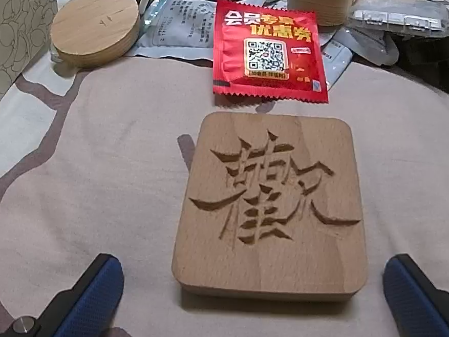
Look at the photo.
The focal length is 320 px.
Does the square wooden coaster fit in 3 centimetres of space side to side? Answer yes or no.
No.
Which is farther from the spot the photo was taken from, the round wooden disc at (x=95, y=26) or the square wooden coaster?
The round wooden disc.
